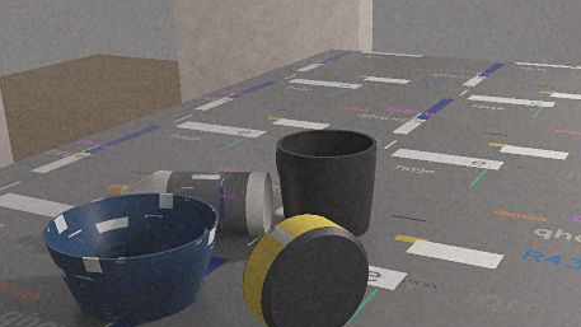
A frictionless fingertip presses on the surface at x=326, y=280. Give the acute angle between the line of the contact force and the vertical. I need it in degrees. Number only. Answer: 90
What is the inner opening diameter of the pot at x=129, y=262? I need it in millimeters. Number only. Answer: 125
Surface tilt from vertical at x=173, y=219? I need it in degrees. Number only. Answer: 16
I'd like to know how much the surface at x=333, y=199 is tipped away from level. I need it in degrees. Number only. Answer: 86
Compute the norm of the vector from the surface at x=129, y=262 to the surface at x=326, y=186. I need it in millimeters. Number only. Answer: 202
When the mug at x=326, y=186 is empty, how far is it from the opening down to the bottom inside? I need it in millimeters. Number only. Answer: 77
